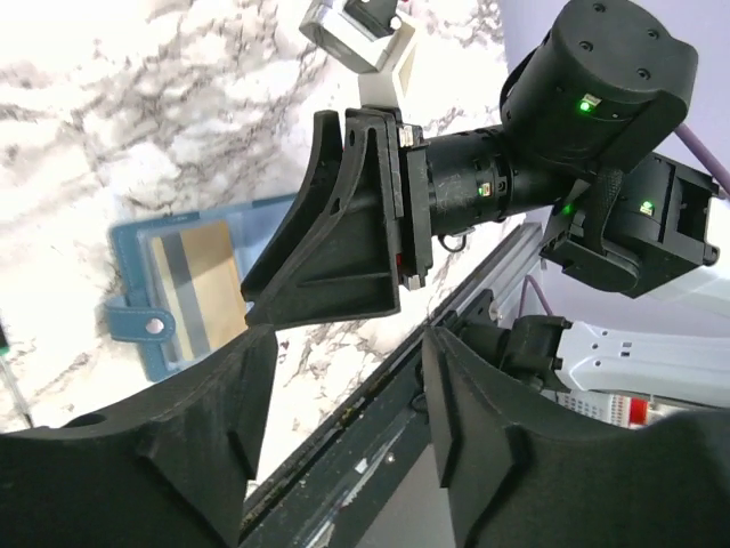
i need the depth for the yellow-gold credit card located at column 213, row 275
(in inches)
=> 12.1 inches
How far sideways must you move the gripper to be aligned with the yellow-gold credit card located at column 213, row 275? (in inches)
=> 3.9 inches left
